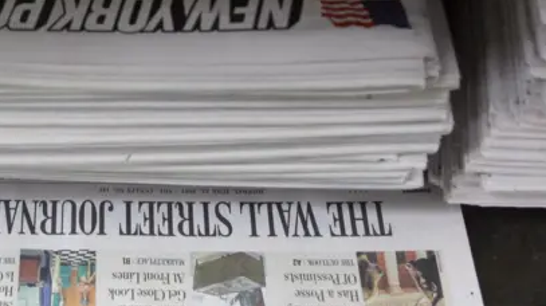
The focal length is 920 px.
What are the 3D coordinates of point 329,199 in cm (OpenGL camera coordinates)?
(3, -3, -51)

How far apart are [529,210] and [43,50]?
28 centimetres

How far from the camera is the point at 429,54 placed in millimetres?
408

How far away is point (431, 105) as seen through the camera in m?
0.43

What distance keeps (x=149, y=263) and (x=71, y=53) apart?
0.41 feet

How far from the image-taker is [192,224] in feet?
1.63

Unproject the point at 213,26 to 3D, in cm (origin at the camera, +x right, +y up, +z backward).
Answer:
(-3, 6, -43)

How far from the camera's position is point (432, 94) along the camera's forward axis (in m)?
0.43

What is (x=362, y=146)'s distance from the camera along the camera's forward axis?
442 mm

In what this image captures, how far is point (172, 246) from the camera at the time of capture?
486 mm

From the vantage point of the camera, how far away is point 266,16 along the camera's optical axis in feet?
1.42

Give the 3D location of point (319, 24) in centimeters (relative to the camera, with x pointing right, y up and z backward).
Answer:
(2, 6, -43)

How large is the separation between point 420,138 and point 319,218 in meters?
0.09

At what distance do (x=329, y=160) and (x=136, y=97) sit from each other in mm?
99

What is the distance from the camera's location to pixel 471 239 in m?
0.50

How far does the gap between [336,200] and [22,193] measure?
17cm

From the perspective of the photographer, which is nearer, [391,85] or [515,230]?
[391,85]

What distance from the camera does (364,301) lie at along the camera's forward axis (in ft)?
1.55

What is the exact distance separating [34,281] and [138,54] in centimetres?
14

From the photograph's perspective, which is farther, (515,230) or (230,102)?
(515,230)

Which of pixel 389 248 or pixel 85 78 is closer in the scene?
pixel 85 78
